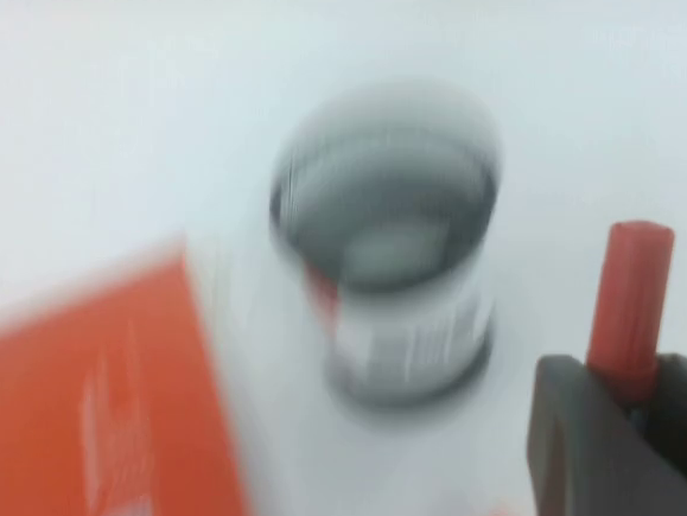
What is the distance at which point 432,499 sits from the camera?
0.304m

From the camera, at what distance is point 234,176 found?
45.4 cm

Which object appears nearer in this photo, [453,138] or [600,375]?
[600,375]

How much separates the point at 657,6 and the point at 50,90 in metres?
0.433

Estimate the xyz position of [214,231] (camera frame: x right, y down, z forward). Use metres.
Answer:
(-0.077, -0.016, 0.428)

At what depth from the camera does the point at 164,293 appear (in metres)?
0.403

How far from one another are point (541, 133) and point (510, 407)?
0.178 m

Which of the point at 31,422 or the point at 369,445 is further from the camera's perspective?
the point at 31,422

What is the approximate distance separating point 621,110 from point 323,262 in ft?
0.789

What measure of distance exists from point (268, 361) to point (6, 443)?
0.457 feet

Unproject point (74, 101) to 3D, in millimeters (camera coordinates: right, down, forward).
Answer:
(-200, -116, 535)

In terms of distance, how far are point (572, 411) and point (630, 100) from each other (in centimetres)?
37.5

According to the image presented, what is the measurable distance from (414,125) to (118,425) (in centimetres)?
20.3

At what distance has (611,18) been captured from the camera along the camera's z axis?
47.2 centimetres

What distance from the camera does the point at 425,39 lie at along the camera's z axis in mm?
500

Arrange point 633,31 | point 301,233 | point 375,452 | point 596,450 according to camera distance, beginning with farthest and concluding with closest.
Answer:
1. point 633,31
2. point 375,452
3. point 301,233
4. point 596,450

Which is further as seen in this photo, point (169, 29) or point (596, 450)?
point (169, 29)

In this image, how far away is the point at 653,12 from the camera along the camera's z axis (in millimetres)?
466

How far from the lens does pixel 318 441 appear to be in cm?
33.0

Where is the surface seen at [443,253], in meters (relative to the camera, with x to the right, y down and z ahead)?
(0.037, -0.002, 0.270)

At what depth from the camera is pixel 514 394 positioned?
1.080 ft

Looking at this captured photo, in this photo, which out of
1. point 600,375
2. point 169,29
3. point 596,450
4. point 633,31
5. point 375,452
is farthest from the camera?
point 169,29

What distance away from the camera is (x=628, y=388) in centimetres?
11.2
